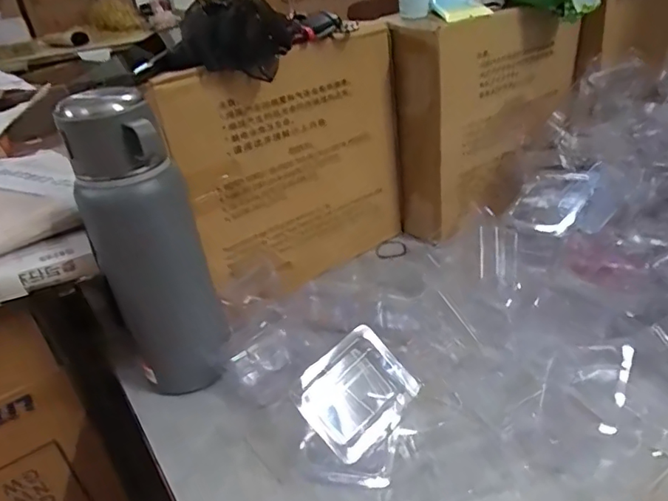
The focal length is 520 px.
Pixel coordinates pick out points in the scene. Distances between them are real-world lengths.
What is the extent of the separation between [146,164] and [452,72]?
13.98 inches

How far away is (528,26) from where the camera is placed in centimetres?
63.2

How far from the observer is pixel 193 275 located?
0.523 m

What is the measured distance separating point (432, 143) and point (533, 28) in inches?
7.60

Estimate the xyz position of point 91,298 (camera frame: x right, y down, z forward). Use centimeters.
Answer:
(-31.9, 6.4, 71.6)

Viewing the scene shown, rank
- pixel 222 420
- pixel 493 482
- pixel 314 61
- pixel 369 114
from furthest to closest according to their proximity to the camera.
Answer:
pixel 369 114 → pixel 314 61 → pixel 222 420 → pixel 493 482

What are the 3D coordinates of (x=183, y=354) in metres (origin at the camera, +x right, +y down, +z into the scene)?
(-0.156, 0.108, 0.558)

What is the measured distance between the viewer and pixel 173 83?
1.642ft

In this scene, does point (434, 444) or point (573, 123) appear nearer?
point (434, 444)

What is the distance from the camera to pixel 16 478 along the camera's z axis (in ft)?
2.040

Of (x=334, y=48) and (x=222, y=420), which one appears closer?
(x=222, y=420)

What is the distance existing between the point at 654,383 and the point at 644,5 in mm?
521

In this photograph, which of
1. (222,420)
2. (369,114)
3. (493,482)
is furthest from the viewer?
(369,114)

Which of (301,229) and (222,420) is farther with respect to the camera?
(301,229)

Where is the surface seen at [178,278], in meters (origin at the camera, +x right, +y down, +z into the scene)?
(-0.150, 0.027, 0.520)

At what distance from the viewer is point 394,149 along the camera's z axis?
677 millimetres

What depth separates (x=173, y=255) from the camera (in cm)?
50.0

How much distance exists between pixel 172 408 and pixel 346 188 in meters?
0.315

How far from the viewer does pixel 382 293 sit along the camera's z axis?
599mm

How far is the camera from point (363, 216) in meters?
0.680

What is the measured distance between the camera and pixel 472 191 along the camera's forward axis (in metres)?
0.654

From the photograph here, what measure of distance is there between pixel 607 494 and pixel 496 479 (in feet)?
0.260

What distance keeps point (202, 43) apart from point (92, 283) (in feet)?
1.198
